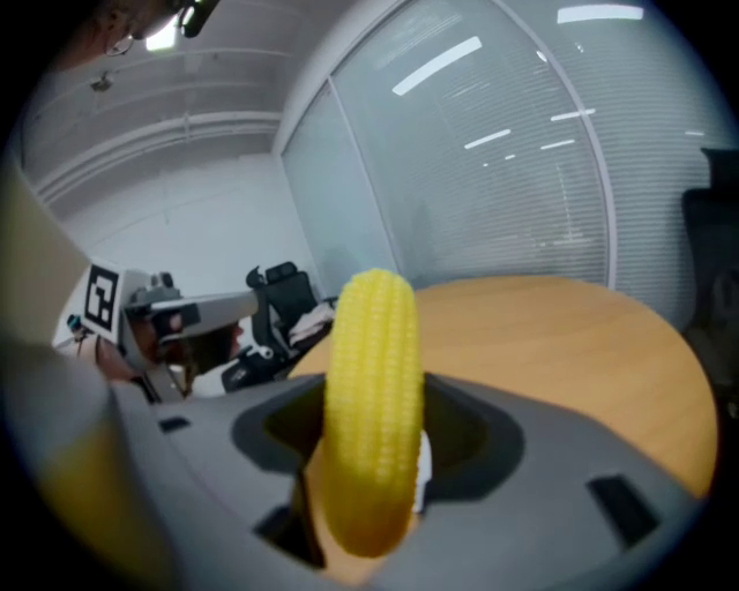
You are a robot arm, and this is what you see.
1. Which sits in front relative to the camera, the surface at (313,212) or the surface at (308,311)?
The surface at (313,212).
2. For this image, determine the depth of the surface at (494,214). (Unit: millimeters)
618 mm.
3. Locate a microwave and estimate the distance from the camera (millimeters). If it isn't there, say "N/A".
N/A
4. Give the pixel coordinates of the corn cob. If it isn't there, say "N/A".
(373,404)
